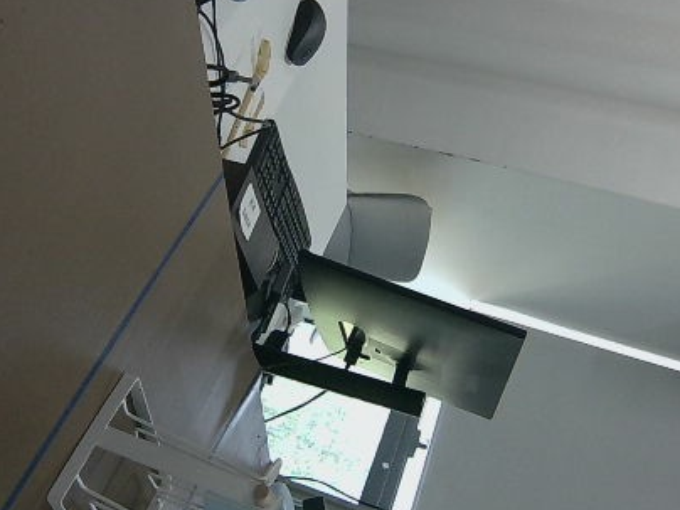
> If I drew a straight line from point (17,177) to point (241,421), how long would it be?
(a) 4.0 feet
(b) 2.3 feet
b
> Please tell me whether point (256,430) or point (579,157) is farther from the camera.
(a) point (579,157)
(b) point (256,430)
a
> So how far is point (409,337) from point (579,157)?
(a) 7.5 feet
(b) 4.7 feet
b
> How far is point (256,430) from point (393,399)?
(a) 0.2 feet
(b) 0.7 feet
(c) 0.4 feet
b
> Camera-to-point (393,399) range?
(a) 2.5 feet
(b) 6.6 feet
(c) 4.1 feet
c
